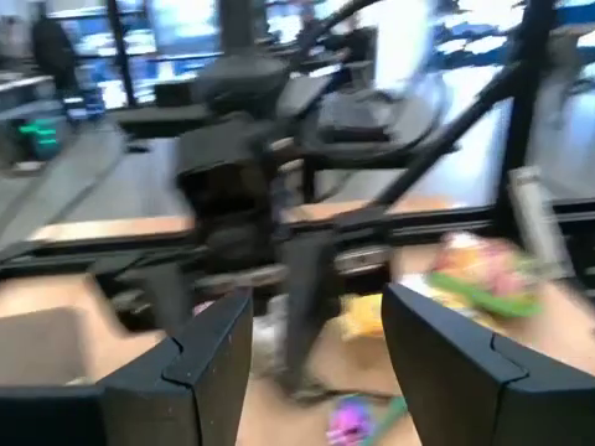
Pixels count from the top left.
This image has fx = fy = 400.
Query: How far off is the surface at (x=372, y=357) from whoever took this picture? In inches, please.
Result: 15.4 in
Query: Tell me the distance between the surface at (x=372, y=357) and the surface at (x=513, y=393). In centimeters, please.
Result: 35.3 cm
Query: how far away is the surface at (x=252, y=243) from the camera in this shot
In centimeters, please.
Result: 24.1 cm
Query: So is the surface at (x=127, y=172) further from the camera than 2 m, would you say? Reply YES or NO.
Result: YES
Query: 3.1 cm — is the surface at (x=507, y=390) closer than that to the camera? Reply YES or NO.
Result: NO
